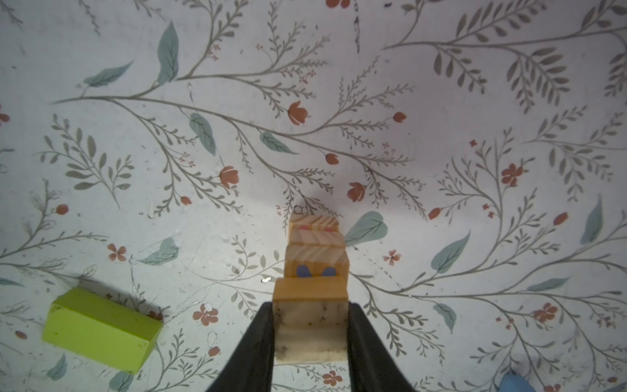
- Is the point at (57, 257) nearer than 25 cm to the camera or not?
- Yes.
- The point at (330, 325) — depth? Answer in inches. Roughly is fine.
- Maybe 3 in.
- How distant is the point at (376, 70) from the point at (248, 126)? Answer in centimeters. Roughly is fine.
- roughly 8 cm
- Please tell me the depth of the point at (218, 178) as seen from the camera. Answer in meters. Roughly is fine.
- Approximately 0.13 m.
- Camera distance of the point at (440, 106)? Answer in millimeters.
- 125 mm.
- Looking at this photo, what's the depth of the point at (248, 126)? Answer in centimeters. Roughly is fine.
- Approximately 13 cm.
